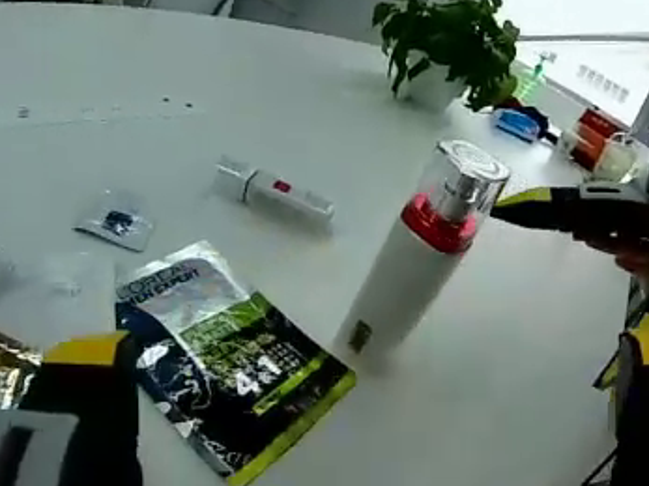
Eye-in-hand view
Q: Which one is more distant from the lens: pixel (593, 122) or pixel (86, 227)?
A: pixel (593, 122)
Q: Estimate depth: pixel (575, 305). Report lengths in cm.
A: ~41.7 centimetres
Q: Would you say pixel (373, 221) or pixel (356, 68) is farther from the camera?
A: pixel (356, 68)
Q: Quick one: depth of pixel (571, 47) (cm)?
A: ~172.7 centimetres
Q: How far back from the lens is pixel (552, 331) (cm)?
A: ~36.5 centimetres
